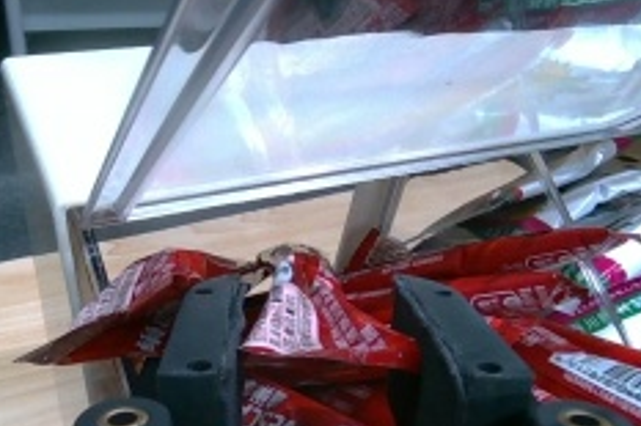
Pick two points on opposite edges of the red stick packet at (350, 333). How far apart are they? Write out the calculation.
True span ~ 2.4 cm
Edge pixels: (264, 306), (416, 355)
Span in the image = sqrt((416 - 264)**2 + (355 - 306)**2) = 160 px
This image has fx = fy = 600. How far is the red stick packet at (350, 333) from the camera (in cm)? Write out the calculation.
Distance from the camera = focal length * true span / span in the image = 600 * 2.4 / 160 = 9.0 cm
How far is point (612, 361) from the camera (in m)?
0.136
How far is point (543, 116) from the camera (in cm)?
16.5
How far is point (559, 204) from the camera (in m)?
0.186
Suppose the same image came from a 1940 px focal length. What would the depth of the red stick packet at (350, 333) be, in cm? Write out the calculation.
Distance from the camera = focal length * true span / span in the image = 1940 * 2.4 / 160 = 29.1 cm
